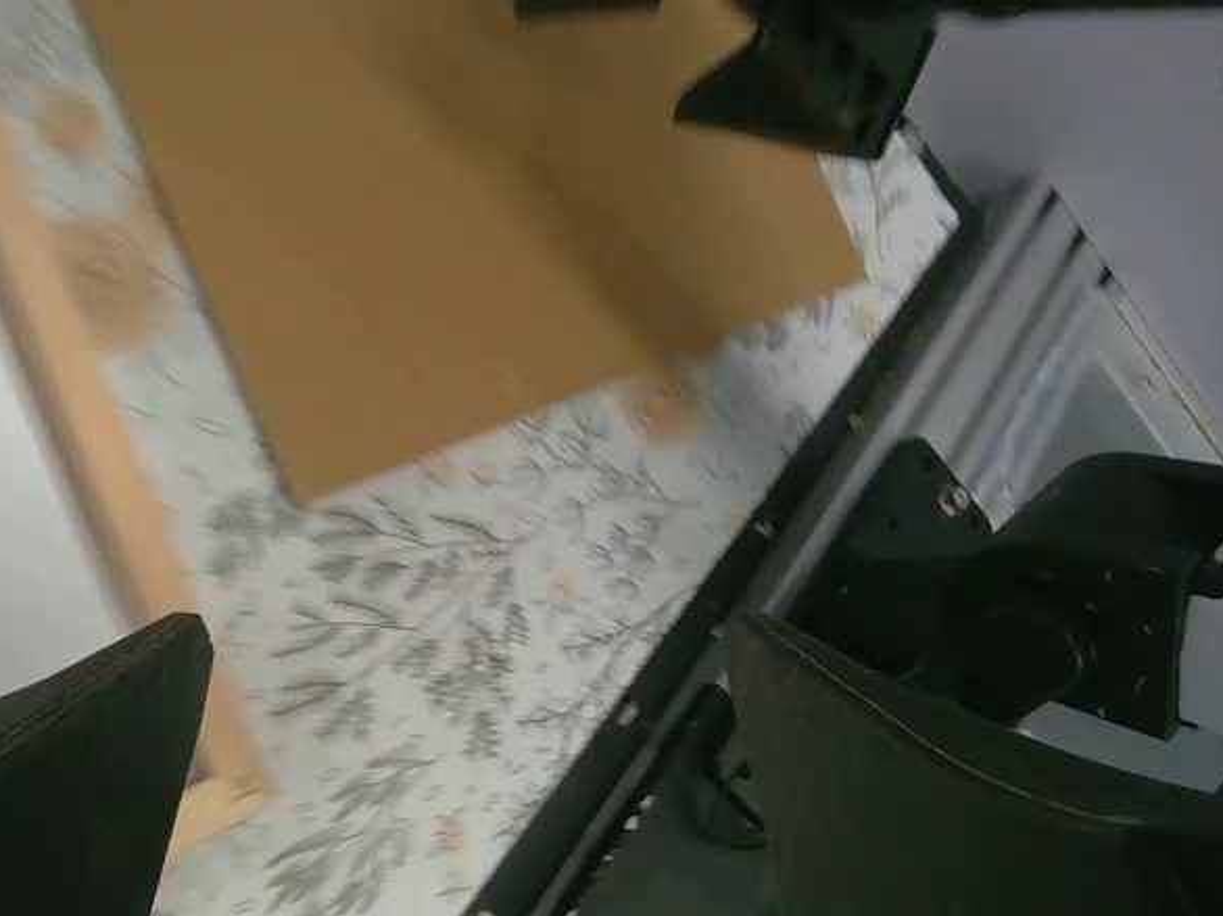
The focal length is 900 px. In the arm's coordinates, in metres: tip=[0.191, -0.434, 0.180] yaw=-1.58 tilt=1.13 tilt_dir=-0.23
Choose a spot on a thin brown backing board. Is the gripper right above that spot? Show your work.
Thin brown backing board: at (476, 240)
Going straight down, the gripper lands at: (261, 660)
Error right in the image ≈ 0.073 m
Error up in the image ≈ 0.163 m
Image right, in the arm's axes = (cos(yaw), sin(yaw)) = (cos(-1.58), sin(-1.58)) = (-0.009, -1.000)
Image up, in the arm's axes = (-sin(yaw), cos(yaw)) = (1.000, -0.009)
Move = error right × image right + error up × image up = 0.073 × (-0.009, -1.000) + 0.163 × (1.000, -0.009) = (0.162, -0.074) m
New position = tip + move = (0.191, -0.434) + (0.162, -0.074) = (0.353, -0.508) m
Distance to move = √(0.162² + (-0.074)²) = 0.178 m
Lined up (within 0.02 m)? 0.178 ≥ 0.02, so no
